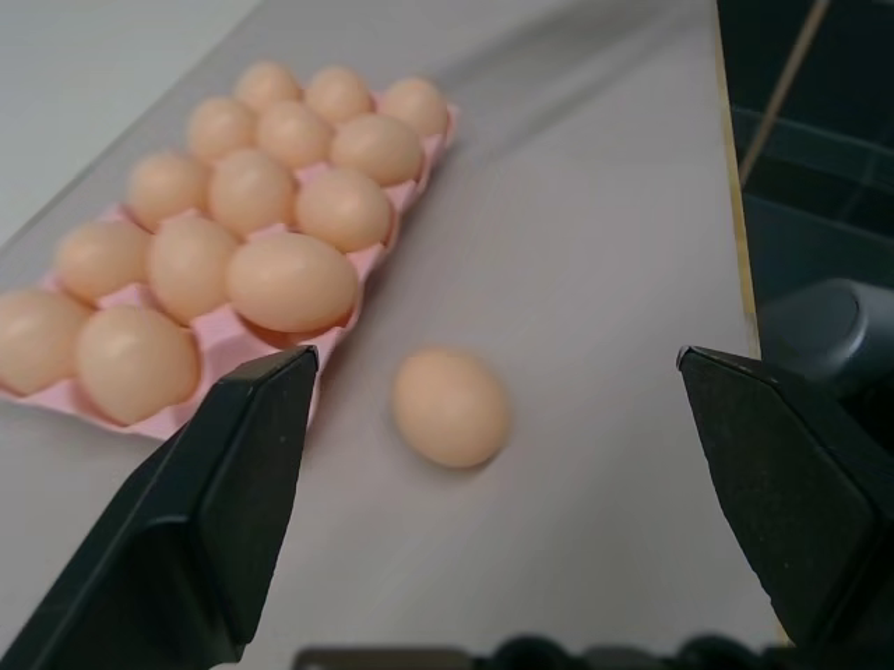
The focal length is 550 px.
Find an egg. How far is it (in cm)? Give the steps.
Location: (450, 406)
Endpoints: (390, 408), (510, 408)
Size in pixels = 510 - 390 = 120 px
Actual size ≈ 4.2 cm
Distance from the camera = focal length × actual size / size in pixels = 550 × 4.2 / 120 = 19.2 cm
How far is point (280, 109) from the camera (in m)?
0.27
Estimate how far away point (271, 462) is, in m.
0.08
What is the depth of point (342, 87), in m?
0.30
